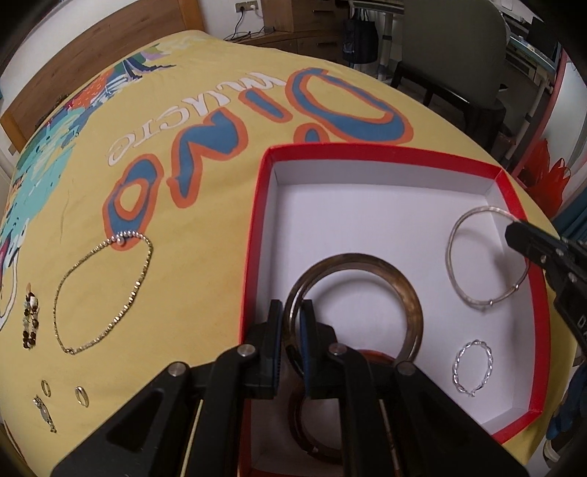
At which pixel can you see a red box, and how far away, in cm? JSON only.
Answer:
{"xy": [257, 206], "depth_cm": 12.4}

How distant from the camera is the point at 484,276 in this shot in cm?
12.5

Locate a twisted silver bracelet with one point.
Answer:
[473, 367]

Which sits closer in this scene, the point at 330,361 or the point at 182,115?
the point at 330,361

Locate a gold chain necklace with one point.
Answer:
(106,294)

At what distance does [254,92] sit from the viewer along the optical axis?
9.80 inches

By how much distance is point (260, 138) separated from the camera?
19.0cm

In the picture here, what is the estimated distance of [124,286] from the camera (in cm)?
14.2

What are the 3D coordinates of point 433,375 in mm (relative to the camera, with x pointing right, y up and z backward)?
(89, -80, -104)

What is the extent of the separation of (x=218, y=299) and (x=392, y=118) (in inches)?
10.06

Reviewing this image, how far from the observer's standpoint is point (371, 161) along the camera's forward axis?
14.6 cm

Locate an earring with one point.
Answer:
(44, 411)

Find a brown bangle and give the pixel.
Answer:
[404, 286]

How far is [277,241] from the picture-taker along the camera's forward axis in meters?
0.149

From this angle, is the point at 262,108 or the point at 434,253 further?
the point at 262,108

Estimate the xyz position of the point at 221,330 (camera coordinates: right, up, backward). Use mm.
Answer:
(-42, -51, -128)

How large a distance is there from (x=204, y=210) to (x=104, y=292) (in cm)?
11.6

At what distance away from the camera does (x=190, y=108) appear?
0.833ft

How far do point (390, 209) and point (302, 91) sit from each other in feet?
0.668

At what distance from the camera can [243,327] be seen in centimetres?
9.7

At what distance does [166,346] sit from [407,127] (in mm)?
302

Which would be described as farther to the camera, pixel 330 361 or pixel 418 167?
pixel 418 167
